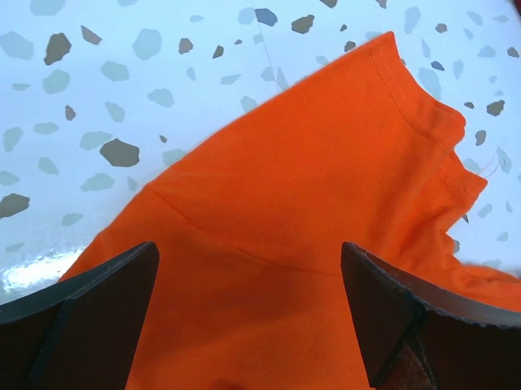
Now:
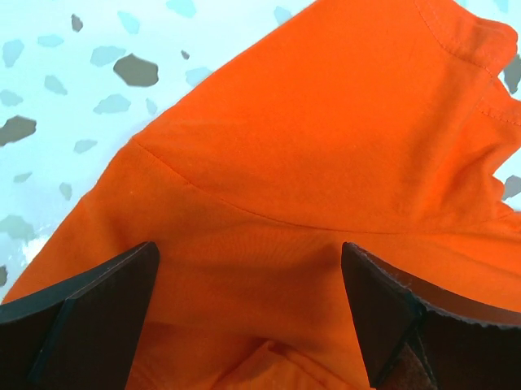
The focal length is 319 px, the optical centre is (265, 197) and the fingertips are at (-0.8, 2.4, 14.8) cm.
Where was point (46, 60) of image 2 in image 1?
[41, 144]
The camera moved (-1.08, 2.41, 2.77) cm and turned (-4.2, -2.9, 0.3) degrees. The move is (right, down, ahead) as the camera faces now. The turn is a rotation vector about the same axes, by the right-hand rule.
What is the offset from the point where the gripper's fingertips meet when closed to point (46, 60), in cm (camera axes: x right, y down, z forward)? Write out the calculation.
In image 1: (41, 144)
Lens distortion: small
With the camera's turn undone = (41, 144) rotated by (4.2, 2.9, -0.3) degrees = (61, 123)
Parallax in y = 123 - 60 = 63 px
Pixels from centre = 123 - 197 = -74 px
Depth = (focal length · move down - pixels from centre · move ahead) / parallax = (319 · 2.41 - (-74) · 2.77) / 63 = (768.79 - (-204.98)) / 63 = 973.77 / 63 = 15.5 cm
Right of the camera ≈ -10.8 cm
Down from the camera ≈ -6.8 cm
Offset = (right, down, depth) - fingertips = (-10.8, -6.8, 15.5) - (-0.8, 2.4, 14.8) = (-10.0, -9.2, 0.7) cm
Would the fingertips close on that exact spot? no
